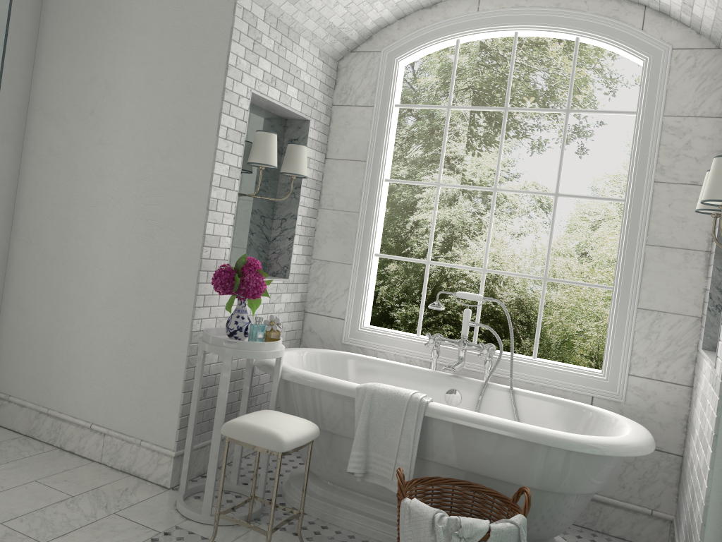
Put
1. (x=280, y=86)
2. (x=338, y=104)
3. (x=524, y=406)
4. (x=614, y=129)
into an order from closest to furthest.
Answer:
(x=524, y=406), (x=280, y=86), (x=338, y=104), (x=614, y=129)

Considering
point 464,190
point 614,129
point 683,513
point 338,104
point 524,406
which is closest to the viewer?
point 683,513

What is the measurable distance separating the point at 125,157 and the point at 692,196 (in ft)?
10.7

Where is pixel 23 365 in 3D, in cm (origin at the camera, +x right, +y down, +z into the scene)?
(-213, 76, 394)

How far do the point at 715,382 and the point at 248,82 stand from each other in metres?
2.76

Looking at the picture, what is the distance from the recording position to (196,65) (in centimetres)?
349

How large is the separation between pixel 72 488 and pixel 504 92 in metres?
7.73

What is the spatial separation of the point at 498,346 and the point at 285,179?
221 inches

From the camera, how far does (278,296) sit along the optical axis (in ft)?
13.6

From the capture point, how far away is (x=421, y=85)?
31.8 ft

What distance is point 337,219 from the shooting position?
4427mm

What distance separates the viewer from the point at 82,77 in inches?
152

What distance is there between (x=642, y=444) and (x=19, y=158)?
3.96 metres

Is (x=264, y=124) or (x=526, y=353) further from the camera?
(x=526, y=353)

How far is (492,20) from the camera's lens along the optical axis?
404 centimetres

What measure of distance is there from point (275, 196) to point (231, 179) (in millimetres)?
776

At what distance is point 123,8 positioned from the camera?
375 cm

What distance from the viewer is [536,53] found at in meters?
8.97

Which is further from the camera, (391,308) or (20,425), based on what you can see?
(391,308)

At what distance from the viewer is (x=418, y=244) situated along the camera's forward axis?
956 cm

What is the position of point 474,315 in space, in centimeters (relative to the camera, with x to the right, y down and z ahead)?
(166, 103, 913)

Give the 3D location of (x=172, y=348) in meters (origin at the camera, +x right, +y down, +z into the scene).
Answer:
(-1.04, 0.57, 3.45)

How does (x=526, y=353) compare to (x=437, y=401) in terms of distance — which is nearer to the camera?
(x=437, y=401)
